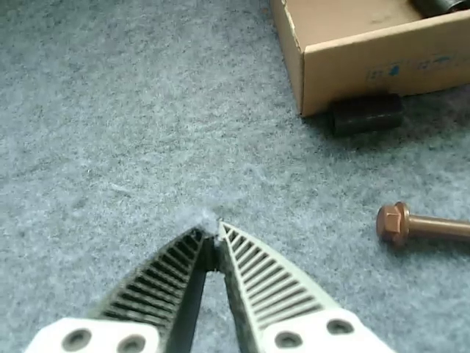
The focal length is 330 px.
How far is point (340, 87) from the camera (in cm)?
17.0
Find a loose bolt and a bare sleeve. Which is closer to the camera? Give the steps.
Loose bolt: pixel (418, 224), depth ≈ 14.8 cm
Bare sleeve: pixel (365, 113), depth ≈ 17.2 cm
Depths: 14.8 < 17.2
Closer to the camera: loose bolt
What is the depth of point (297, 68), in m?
0.16
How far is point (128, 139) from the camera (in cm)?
21.1
